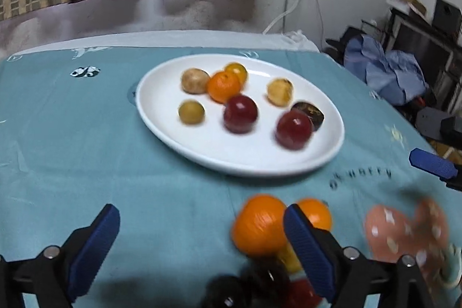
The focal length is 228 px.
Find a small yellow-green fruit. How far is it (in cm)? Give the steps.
Location: (190, 112)
Edge pixels: (178, 113), (204, 111)
Size in the image = √((204 − 178)² + (113 − 111)²) = 26 px
Real size ≈ 2.9 cm
Depth = focal length × real size / size in the image = 228 × 2.9 / 26 = 25.4 cm
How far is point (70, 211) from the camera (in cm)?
16.4
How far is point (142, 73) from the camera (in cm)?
35.6
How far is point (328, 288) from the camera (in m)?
0.058
